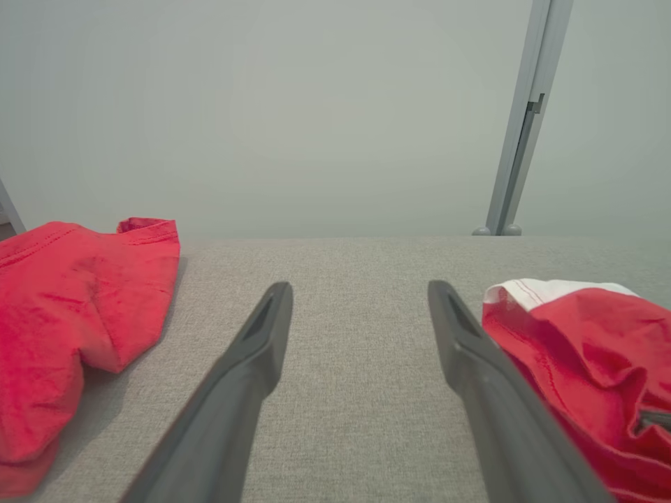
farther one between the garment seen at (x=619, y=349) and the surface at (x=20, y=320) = surface at (x=20, y=320)
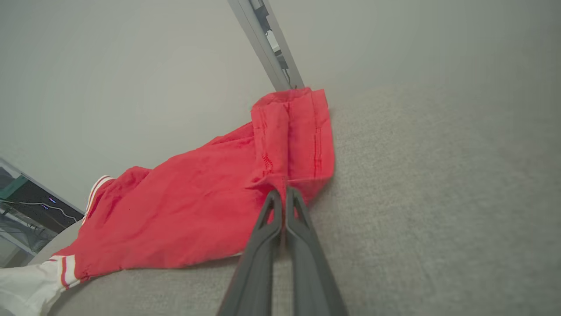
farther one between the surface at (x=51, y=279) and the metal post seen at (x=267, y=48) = metal post seen at (x=267, y=48)
